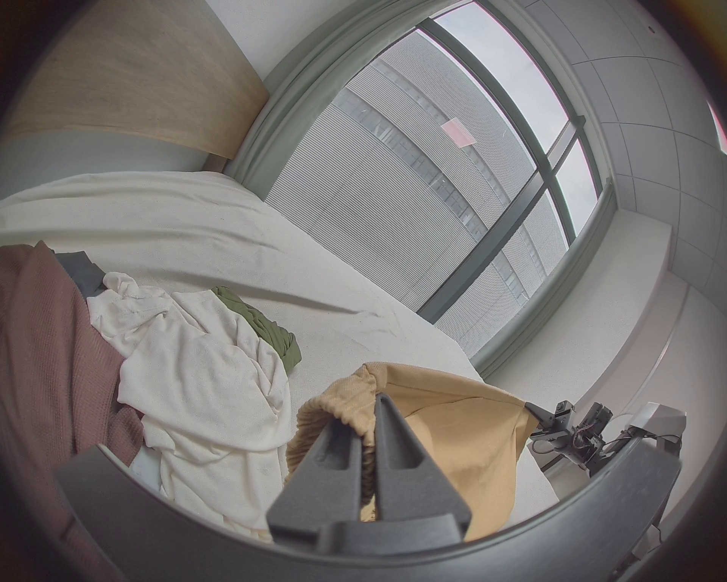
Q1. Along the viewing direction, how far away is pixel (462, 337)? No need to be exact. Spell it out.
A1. One hundred fifty-four centimetres

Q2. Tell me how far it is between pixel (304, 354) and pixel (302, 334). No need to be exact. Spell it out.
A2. Five centimetres

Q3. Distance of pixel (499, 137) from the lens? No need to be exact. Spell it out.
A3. One hundred centimetres

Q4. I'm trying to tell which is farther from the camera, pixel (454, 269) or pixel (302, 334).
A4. Pixel (454, 269)

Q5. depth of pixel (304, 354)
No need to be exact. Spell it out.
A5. Thirty-two centimetres

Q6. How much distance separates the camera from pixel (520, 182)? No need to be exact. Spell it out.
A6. One hundred seventeen centimetres

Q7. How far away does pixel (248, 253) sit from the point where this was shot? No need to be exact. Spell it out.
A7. Forty-three centimetres

